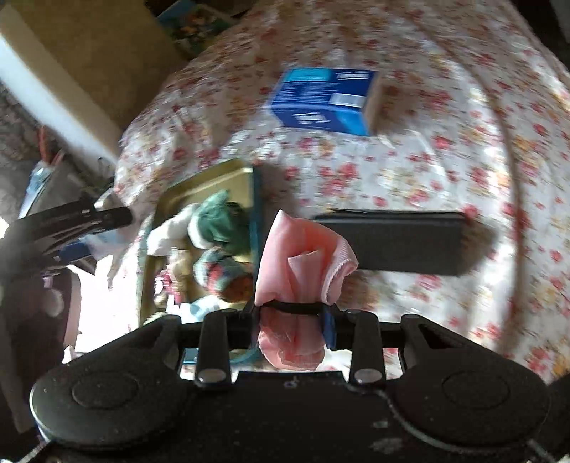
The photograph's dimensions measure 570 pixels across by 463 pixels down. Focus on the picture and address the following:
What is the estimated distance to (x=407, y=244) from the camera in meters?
0.252

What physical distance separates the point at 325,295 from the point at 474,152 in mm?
306

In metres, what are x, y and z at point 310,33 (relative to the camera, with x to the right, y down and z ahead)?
(0.046, -0.493, 0.516)

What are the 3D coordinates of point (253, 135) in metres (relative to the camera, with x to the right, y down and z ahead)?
(-0.069, -0.177, 0.451)

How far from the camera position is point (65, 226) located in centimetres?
13.6

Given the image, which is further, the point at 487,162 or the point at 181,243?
the point at 181,243

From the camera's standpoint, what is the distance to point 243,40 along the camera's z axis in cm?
55.9

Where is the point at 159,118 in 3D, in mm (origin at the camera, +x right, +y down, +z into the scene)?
(-274, -239, 463)

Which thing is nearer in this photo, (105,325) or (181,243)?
(181,243)

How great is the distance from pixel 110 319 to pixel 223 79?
55.3 cm

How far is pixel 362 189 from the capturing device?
0.343 m

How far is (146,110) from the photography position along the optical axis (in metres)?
0.500

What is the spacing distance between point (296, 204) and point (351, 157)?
0.339 ft

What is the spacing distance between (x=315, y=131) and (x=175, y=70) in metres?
0.577

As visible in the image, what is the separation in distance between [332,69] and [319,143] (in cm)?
12.3

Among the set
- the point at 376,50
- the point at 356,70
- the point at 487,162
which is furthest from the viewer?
the point at 376,50

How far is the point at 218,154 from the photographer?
1.540 feet

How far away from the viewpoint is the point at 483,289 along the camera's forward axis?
0.221 m

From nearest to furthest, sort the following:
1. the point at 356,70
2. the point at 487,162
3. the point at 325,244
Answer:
1. the point at 325,244
2. the point at 487,162
3. the point at 356,70

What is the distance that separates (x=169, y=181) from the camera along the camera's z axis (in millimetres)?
485

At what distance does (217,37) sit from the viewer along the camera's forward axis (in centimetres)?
60.3

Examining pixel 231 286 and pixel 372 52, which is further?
pixel 372 52

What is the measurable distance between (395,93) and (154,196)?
1.594 feet
